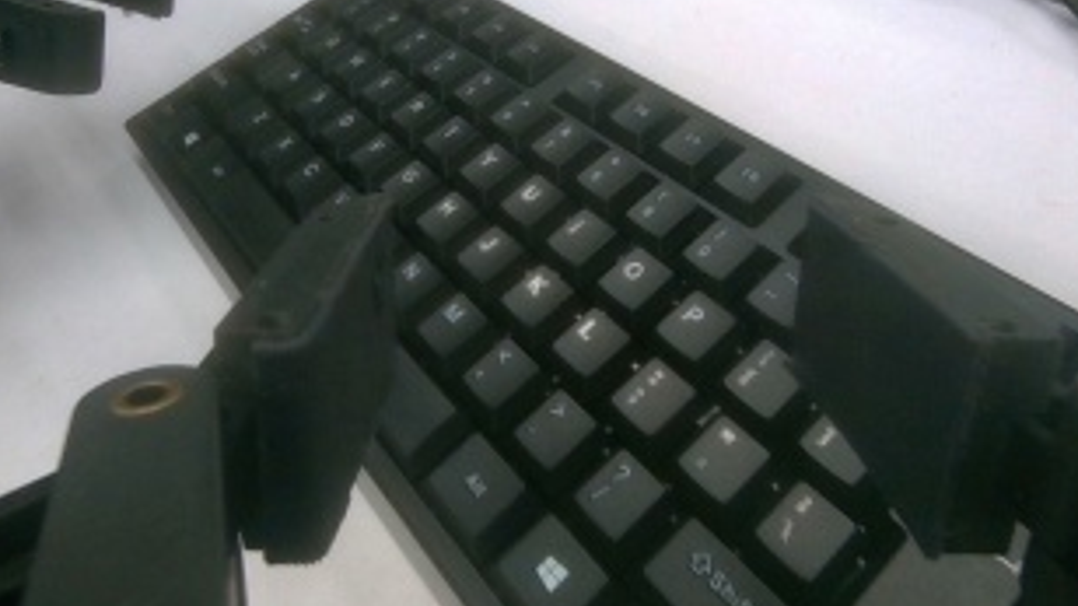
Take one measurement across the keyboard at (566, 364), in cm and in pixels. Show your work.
True size ≈ 12.8 cm
Endpoints: (385, 495), (826, 178)
Size in pixels = √((826 − 385)² + (495 − 178)²) = 543 px
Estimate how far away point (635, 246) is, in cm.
18.7
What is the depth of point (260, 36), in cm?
28.8
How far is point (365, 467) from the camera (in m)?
0.171
